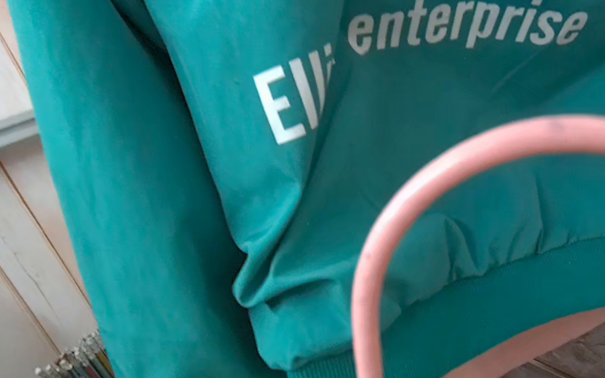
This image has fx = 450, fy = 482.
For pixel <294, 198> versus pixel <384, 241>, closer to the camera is pixel <384, 241>.
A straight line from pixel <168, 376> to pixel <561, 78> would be 246 millimetres long.
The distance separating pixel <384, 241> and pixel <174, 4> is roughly 148 millimetres.
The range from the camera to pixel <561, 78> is 238 millimetres.
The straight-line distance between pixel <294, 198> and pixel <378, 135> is 59 millimetres.
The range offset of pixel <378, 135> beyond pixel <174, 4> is 28 millimetres.
